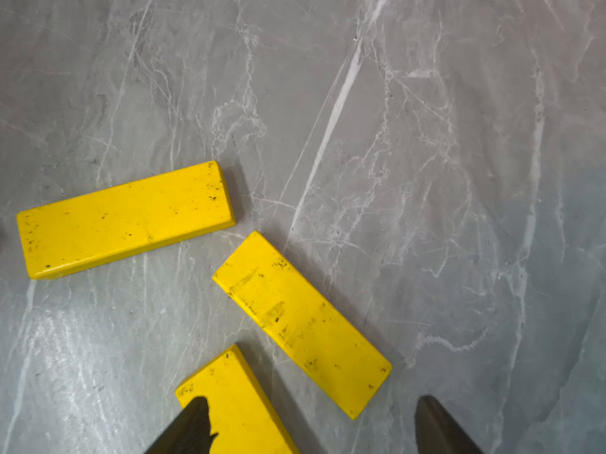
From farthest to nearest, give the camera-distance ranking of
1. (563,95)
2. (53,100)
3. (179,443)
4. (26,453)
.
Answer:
1. (563,95)
2. (53,100)
3. (26,453)
4. (179,443)

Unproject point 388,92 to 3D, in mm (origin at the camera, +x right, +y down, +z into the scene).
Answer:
(51, -74, 186)

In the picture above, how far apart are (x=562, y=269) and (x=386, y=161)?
0.385ft

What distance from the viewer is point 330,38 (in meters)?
0.19

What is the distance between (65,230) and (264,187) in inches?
3.61

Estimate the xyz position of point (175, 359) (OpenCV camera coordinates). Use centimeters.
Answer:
(-6.1, 6.0, 15.4)

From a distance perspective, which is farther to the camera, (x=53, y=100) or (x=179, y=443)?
(x=53, y=100)

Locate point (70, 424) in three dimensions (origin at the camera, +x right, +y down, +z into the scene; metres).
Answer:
(-0.106, 0.084, 0.146)

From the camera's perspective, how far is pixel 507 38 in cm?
19.9

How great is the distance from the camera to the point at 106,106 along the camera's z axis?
171mm

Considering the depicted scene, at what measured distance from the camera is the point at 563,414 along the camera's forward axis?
165 mm

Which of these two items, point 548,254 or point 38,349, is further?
point 548,254

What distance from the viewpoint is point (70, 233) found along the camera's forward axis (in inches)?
5.74

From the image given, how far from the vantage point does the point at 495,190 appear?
18.2 centimetres

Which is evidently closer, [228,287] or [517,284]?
[228,287]

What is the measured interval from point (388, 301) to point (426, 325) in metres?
0.02

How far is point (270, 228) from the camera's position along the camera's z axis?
0.551 ft

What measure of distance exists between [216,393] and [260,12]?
19.1 cm

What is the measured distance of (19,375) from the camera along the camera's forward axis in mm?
148

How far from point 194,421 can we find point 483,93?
0.21 meters

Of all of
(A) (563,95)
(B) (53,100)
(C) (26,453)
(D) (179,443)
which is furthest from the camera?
(A) (563,95)

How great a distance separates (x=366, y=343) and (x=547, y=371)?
10.7 cm

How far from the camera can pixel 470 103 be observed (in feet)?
0.62
